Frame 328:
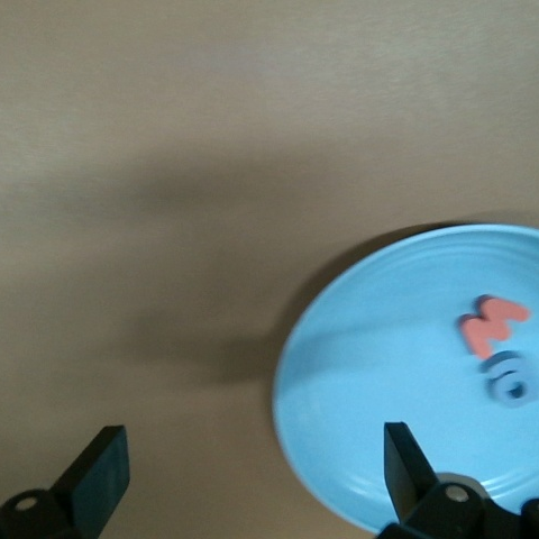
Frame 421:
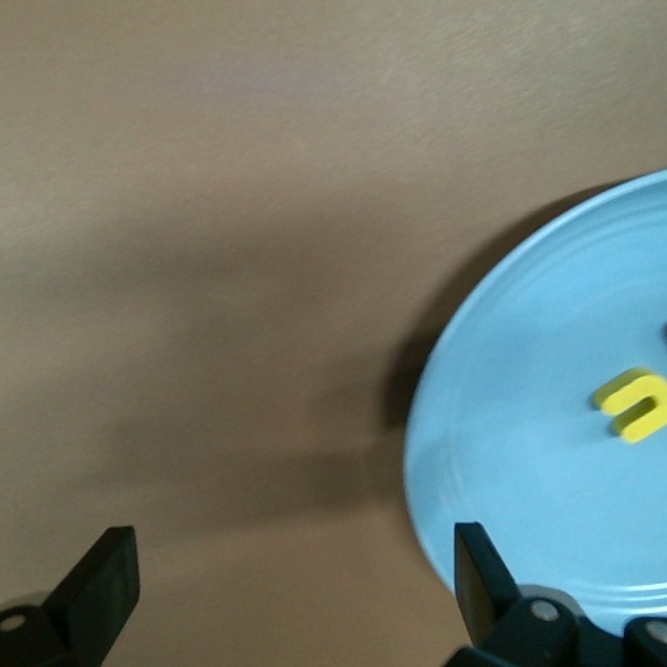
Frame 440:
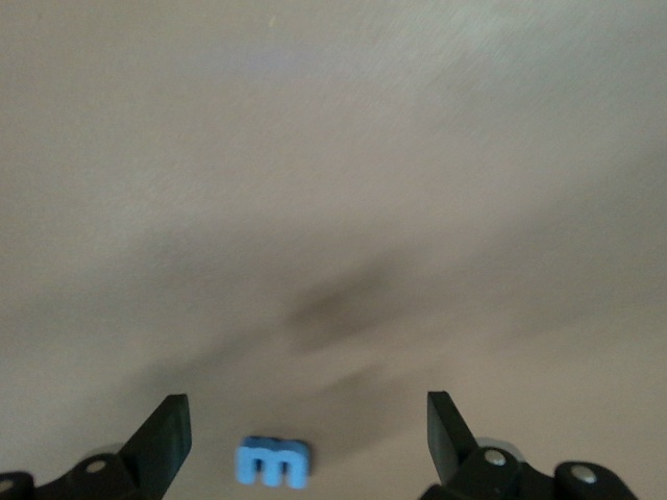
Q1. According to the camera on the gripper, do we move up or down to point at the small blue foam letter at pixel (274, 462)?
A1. down

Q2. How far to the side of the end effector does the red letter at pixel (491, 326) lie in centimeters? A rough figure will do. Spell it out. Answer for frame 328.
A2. right twelve centimetres

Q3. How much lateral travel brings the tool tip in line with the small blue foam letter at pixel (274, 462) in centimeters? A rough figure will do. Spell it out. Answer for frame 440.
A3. left two centimetres

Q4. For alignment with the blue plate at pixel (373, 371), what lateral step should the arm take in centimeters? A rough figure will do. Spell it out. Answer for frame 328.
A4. right six centimetres

